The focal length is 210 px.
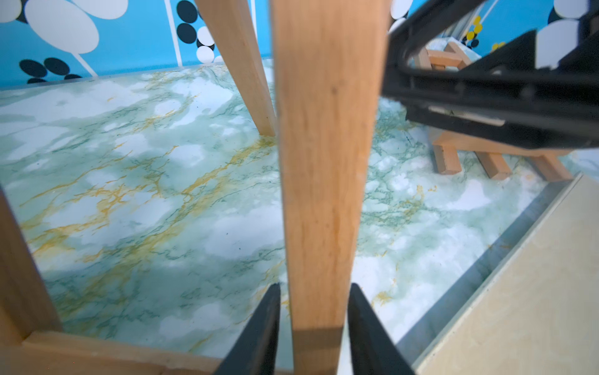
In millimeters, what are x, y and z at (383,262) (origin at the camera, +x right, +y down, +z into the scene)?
(65, 70, 183)

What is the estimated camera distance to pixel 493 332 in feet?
0.508

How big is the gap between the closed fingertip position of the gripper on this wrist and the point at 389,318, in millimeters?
102

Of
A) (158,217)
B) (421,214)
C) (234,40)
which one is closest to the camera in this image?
(234,40)

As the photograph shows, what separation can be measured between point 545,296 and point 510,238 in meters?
0.053

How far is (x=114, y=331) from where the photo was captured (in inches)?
5.22

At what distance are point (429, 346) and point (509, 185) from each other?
218 millimetres

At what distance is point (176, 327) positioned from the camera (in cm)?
13.8

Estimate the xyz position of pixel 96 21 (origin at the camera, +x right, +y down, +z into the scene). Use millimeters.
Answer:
(-260, -177, 255)

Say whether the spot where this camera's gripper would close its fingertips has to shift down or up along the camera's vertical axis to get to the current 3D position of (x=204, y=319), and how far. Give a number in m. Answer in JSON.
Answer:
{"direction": "down", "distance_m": 0.041}

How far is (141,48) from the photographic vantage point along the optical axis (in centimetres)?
29.1

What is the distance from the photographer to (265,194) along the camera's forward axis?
0.203 meters

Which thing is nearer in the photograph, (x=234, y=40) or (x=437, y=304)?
(x=234, y=40)

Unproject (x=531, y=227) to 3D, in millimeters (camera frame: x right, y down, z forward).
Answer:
(232, 51, 219)

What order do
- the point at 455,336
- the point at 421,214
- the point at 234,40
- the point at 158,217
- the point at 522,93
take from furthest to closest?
1. the point at 421,214
2. the point at 158,217
3. the point at 455,336
4. the point at 234,40
5. the point at 522,93

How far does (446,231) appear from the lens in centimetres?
20.9

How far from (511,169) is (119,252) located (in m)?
0.428

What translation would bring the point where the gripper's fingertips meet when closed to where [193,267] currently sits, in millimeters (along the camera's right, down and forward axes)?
(-88, 15, 64)

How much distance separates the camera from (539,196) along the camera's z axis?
25.5 centimetres

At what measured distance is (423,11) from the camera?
69 mm

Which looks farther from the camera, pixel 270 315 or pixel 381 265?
pixel 381 265

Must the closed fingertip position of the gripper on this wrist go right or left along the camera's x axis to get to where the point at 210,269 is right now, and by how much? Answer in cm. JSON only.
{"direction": "left", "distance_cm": 7.6}

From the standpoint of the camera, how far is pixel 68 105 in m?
0.229

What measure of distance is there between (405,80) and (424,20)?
17 millimetres

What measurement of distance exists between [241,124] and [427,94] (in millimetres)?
217

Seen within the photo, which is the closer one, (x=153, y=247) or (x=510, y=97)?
(x=510, y=97)

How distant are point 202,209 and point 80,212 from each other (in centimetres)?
9.2
